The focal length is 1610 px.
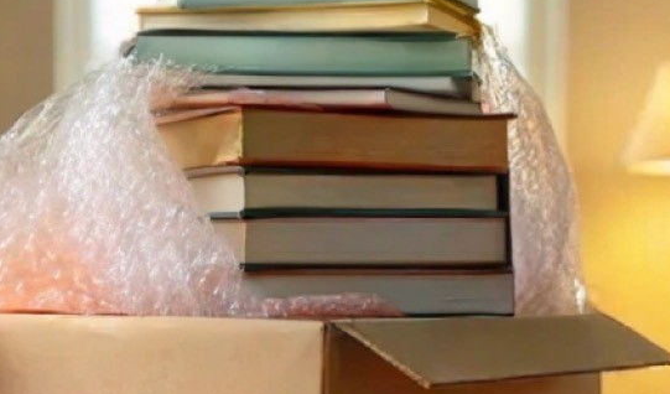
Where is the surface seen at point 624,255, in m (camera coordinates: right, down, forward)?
(0.72, 0.15, 4.05)

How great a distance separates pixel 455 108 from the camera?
1159 mm

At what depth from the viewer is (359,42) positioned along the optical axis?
1165 mm

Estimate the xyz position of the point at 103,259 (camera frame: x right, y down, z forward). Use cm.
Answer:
(-17, 5, 116)

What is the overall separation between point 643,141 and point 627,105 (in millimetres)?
253

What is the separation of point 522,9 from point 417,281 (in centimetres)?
314

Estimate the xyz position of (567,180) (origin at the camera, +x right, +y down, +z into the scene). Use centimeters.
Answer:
(19, -1, 135)

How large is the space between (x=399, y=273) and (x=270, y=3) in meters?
0.23

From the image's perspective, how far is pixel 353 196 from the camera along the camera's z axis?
3.64ft

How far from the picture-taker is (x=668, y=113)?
3843mm

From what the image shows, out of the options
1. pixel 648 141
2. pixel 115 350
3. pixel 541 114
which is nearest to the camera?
pixel 115 350

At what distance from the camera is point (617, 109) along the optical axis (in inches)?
162

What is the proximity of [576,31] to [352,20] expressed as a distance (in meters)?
3.01

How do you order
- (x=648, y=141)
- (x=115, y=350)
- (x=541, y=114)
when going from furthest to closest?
(x=648, y=141)
(x=541, y=114)
(x=115, y=350)

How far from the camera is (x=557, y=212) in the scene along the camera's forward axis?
51.8 inches

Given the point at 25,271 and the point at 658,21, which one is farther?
the point at 658,21

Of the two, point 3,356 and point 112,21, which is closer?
point 3,356

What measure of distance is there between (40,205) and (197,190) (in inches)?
5.3

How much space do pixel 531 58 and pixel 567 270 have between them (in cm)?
292

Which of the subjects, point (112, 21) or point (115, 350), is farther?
point (112, 21)

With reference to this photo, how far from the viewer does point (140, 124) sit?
1151 mm

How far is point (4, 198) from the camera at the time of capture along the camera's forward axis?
4.01ft

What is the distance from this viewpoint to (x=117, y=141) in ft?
3.80
